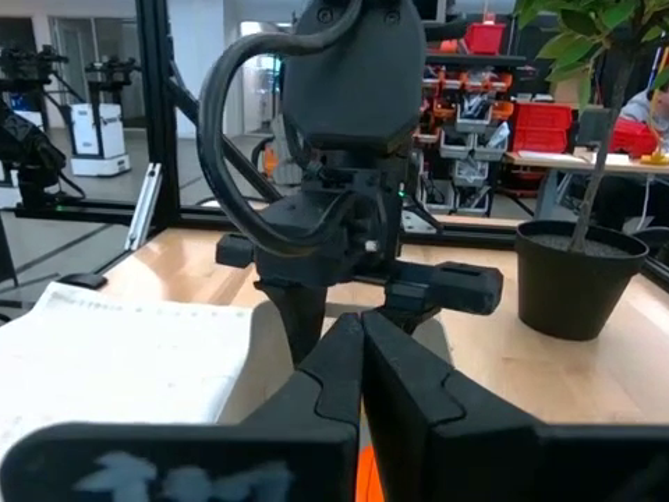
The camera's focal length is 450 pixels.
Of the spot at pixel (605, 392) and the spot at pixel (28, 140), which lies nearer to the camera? Going with the spot at pixel (605, 392).
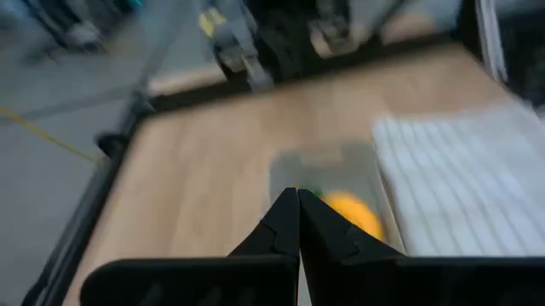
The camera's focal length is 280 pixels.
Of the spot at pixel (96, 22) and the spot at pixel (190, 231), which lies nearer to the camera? Going with the spot at pixel (190, 231).
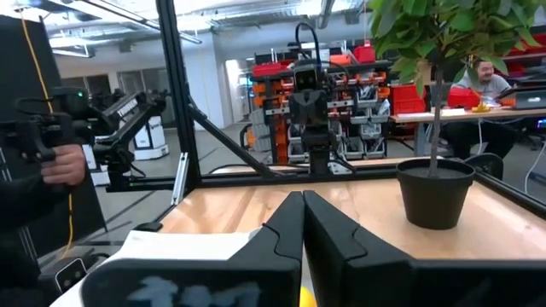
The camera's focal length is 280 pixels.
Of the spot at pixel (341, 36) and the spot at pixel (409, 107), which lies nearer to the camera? Going with the spot at pixel (409, 107).
